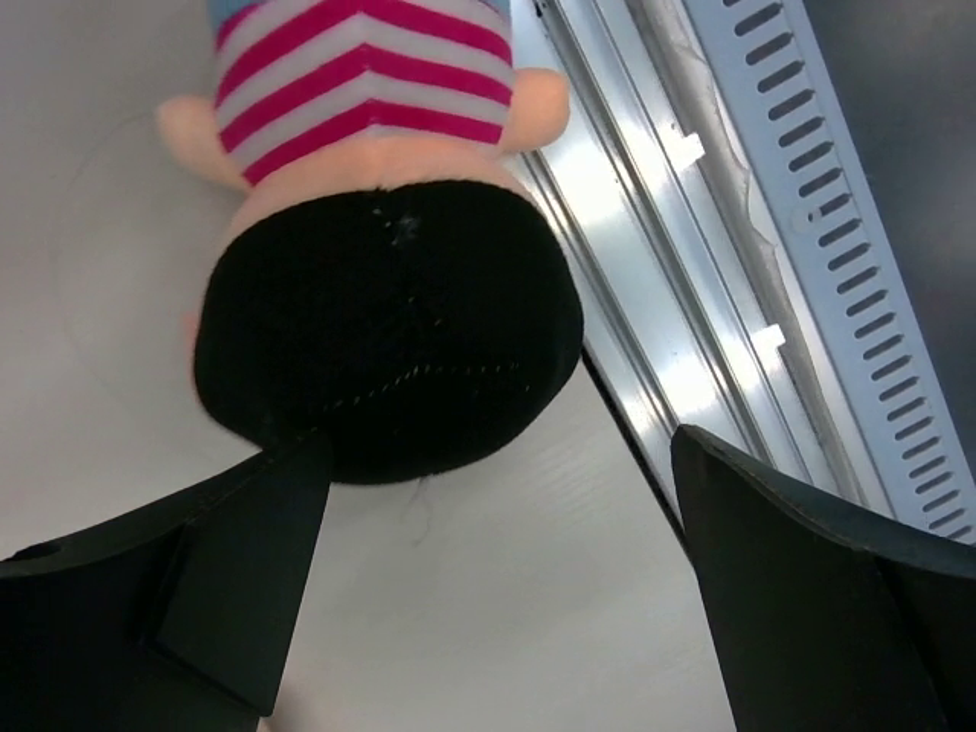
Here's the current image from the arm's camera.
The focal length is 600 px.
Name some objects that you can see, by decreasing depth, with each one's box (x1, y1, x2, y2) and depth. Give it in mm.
- perforated grey metal strip: [685, 0, 976, 543], 220 mm
- plush doll: [159, 0, 583, 483], 149 mm

